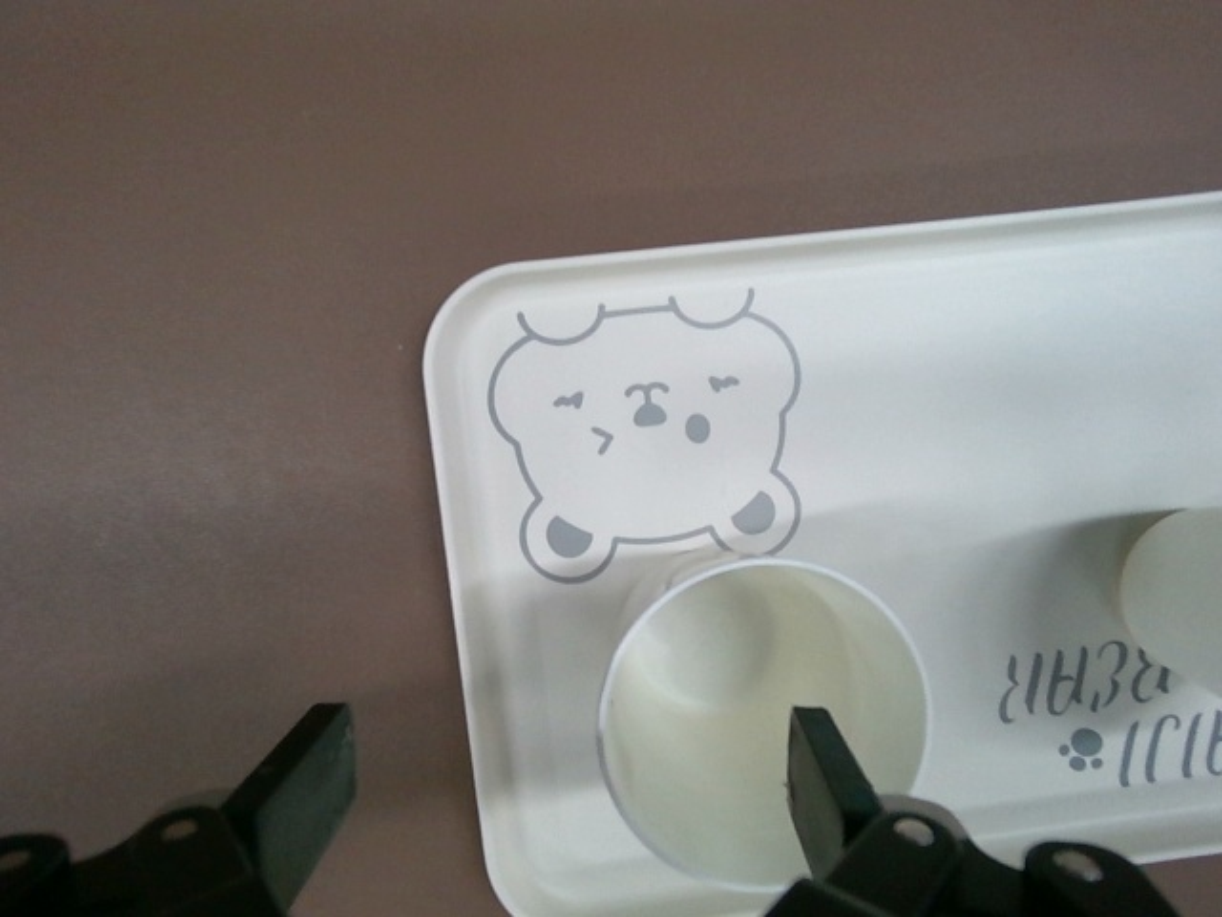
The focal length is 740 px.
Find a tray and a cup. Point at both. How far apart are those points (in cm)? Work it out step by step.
Tray: at (951, 411), depth ~ 25.0 cm
Cup: at (1173, 564), depth ~ 23.5 cm
Gap in the image plane ~ 8.2 cm
Depth gap = 25.0 - 23.5 = 1.5 cm
Total distance = sqrt(gap in the image plane**2 + depth gap**2) = sqrt(8.2**2 + 1.5**2) = 8.3 cm
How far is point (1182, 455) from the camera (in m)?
0.254
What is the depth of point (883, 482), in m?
0.250
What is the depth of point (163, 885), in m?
0.092
